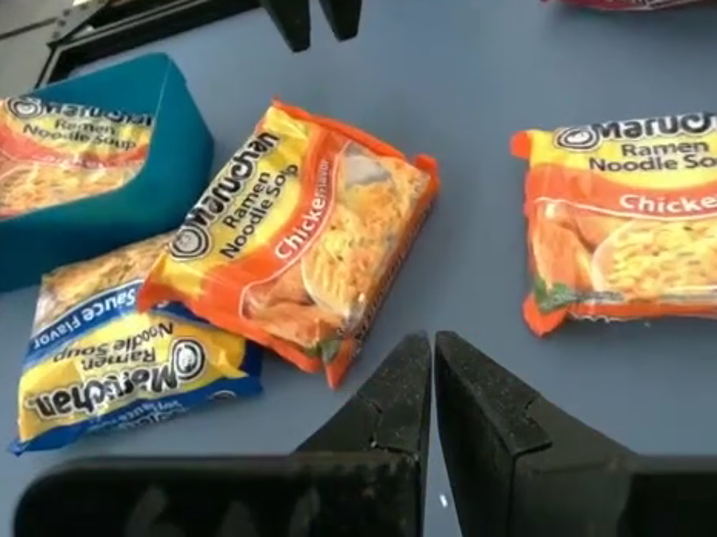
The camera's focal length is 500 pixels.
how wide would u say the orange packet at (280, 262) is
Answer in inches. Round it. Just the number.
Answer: 4
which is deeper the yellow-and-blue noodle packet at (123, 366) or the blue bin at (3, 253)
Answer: blue bin
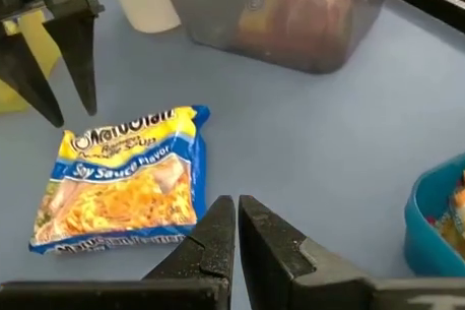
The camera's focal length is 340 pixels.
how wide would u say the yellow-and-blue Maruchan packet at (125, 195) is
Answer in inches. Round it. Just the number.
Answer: 5
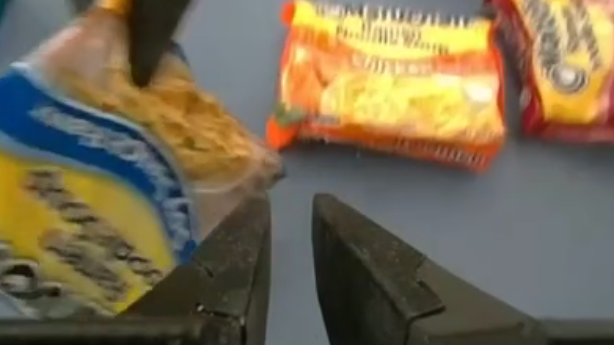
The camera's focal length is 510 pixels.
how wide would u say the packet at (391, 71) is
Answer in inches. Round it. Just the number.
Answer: 5
